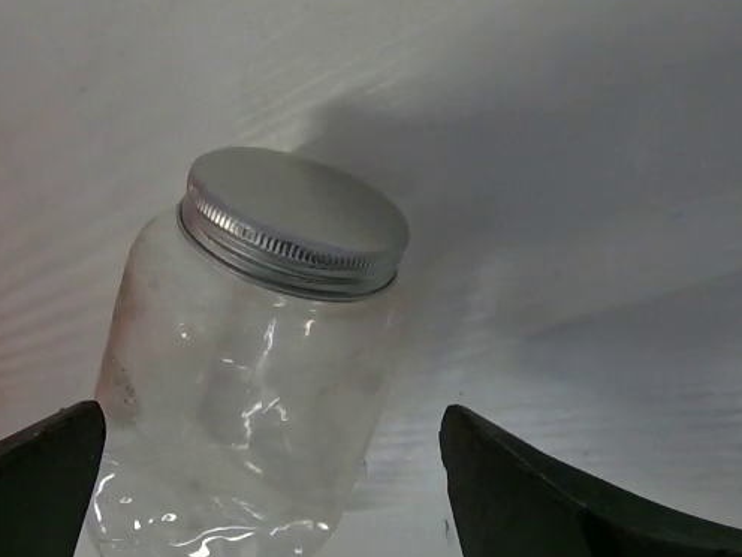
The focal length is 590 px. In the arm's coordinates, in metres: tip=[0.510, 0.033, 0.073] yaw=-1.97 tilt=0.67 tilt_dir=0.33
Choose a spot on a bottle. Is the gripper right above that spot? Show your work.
Bottle: pixel (244, 381)
Where the gripper would land: (270, 418)
Gap right in the picture ≈ -0.005 m
Gap up in the picture ≈ 0.011 m
Picture right, in the arm's axes = (cos(yaw), sin(yaw)) = (cos(-1.97), sin(-1.97)) = (-0.389, -0.921)
Picture up, in the arm's axes = (-sin(yaw), cos(yaw)) = (0.921, -0.389)
Move = gap right · picture right + gap up · picture up = -0.005 · (-0.389, -0.921) + 0.011 · (0.921, -0.389) = (0.012, 0.000) m
Goal = tip + move = (0.510, 0.033) + (0.012, 0.000) = (0.522, 0.033) m
Distance to move = √(0.012² + 0.000²) = 0.012 m
Lined up (within 0.02 m)? 0.012 < 0.02, so yes
